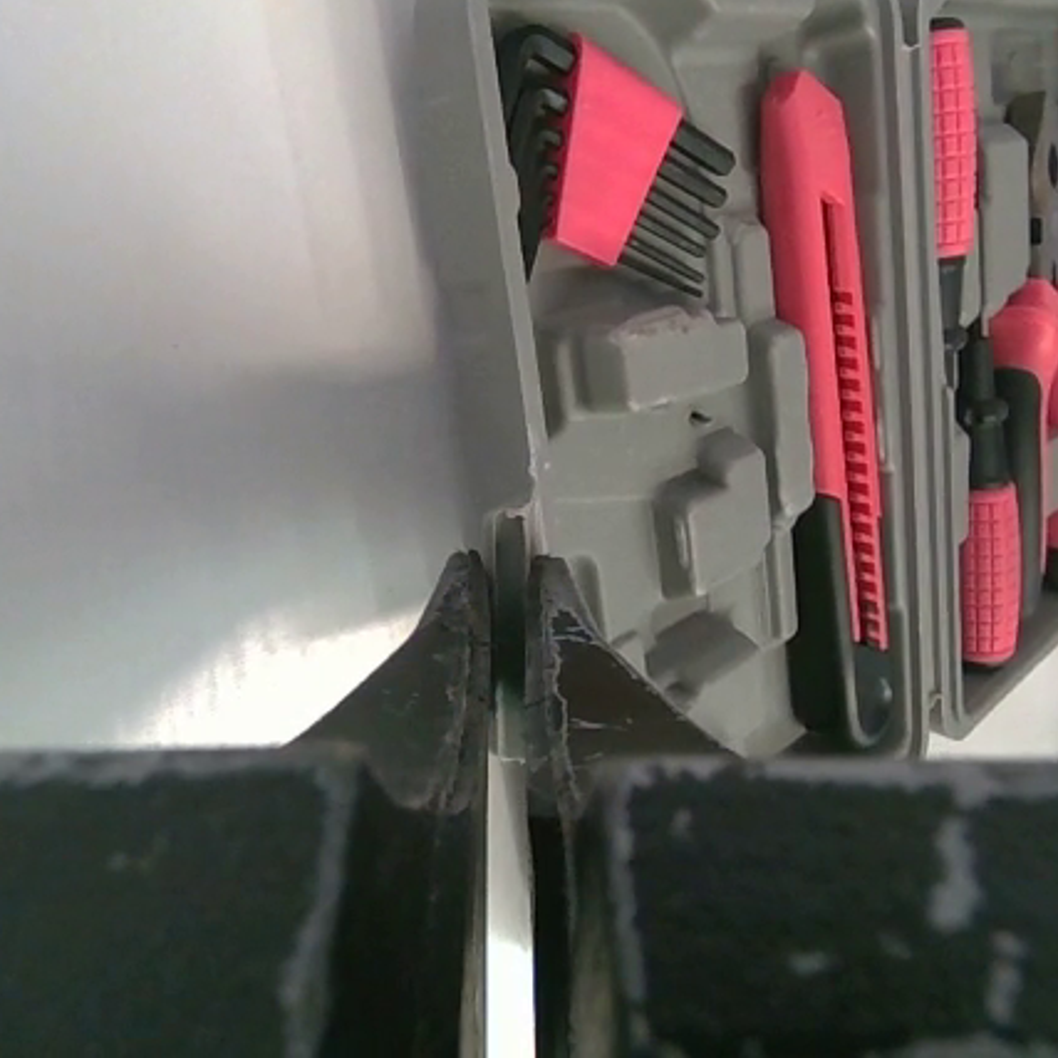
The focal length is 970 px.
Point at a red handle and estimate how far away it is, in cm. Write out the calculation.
Location: (989, 556)
Edges: (988, 489), (993, 663)
Apparent size = √((993 - 988)² + (663 - 489)²) = 174 px
True size ≈ 5.0 cm
Distance = focal length × true size / apparent size = 970 × 5.0 / 174 = 27.9 cm
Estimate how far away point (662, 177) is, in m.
0.184
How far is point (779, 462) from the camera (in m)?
0.204
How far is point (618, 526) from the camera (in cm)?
17.9
